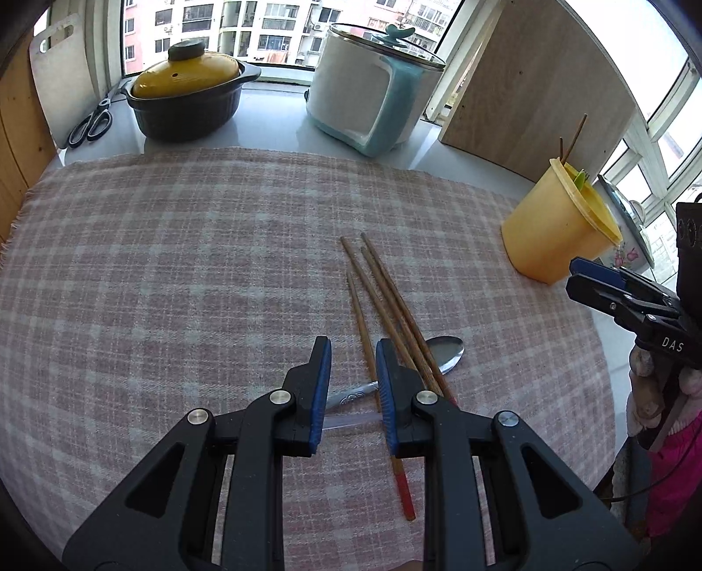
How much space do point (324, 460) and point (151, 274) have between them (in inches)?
7.87

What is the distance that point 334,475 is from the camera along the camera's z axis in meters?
0.155

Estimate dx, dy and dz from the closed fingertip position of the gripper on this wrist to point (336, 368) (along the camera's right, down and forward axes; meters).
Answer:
(-0.012, 0.034, 0.066)

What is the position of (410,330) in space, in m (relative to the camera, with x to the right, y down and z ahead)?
(0.049, 0.045, 0.222)

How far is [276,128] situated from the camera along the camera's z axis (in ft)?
1.050

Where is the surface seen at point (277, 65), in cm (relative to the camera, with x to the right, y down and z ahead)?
(-13.9, -39.8, 37.9)

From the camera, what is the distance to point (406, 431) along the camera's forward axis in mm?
69

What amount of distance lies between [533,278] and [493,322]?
0.125m

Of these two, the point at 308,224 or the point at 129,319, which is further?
the point at 308,224

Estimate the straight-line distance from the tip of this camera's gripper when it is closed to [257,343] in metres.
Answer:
0.091

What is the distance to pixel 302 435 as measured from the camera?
0.217 feet

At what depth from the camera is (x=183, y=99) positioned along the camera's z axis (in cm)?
20.0

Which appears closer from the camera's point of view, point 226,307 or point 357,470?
point 357,470

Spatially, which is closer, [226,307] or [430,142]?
[226,307]

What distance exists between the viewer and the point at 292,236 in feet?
0.788

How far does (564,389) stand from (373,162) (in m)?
0.398

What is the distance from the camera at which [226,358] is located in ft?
0.573

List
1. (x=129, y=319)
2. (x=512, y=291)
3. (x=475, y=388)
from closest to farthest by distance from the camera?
(x=129, y=319), (x=475, y=388), (x=512, y=291)

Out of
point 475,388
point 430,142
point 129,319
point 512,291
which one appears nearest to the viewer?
point 129,319

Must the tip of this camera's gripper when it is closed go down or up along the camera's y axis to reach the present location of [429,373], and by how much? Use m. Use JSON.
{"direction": "down", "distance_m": 0.043}

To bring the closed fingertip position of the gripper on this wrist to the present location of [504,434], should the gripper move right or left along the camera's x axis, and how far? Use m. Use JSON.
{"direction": "right", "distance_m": 0.043}

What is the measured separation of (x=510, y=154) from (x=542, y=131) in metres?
0.100

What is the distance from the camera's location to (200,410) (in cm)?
6.6

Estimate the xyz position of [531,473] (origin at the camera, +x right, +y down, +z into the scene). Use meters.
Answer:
(0.048, 0.053, 0.046)

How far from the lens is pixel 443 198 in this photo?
1.115 ft

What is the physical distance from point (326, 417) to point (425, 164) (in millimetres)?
363

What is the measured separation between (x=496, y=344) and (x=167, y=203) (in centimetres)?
36.6
